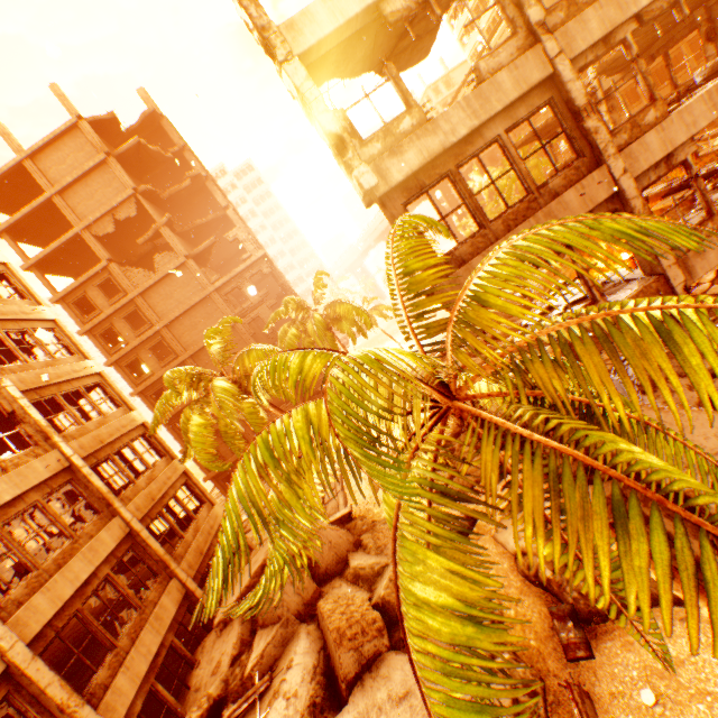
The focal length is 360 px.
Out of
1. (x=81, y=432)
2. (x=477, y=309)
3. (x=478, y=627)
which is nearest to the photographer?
(x=478, y=627)

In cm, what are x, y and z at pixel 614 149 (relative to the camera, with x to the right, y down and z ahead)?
(584, -479, 822)

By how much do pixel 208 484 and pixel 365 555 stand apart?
38325mm

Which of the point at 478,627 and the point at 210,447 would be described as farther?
the point at 210,447

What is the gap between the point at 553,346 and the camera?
331 centimetres

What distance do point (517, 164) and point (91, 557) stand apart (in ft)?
51.7

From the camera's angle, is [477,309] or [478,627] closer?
[478,627]

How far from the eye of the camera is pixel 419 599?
2.62 metres

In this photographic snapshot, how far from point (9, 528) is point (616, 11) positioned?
2874cm

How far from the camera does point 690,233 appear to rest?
2479 mm

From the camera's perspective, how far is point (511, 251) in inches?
113

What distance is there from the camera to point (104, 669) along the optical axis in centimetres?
927

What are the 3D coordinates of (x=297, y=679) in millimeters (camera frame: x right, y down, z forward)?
(-1389, 7277, 8156)

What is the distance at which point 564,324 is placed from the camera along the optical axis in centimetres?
327

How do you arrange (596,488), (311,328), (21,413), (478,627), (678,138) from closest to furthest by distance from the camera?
(596,488)
(478,627)
(678,138)
(21,413)
(311,328)

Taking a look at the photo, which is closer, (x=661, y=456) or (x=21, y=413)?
(x=661, y=456)

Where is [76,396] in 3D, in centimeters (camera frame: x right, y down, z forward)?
(-1309, 174, 1666)

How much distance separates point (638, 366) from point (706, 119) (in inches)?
390

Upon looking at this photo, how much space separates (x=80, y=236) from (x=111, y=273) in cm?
361

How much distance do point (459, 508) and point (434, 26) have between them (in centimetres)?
1263

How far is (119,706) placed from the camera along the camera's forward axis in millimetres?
8914

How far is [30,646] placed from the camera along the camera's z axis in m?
8.26

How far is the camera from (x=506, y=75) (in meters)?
7.86
